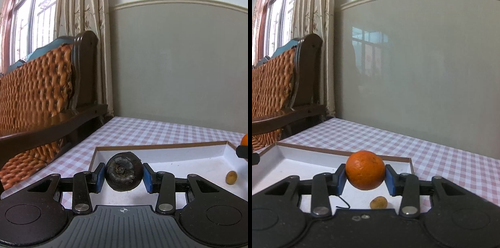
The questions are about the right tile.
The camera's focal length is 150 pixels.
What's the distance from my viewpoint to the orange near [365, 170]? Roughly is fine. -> The depth is 11 cm.
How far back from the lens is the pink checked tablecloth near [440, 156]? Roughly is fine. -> 39 cm.
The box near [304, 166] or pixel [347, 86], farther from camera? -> My answer is pixel [347, 86].
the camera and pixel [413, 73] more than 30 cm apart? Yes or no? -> yes
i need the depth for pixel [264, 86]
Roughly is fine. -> I'd say 72 cm.
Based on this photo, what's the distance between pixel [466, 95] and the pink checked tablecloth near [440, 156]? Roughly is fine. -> Around 21 cm, point to point.
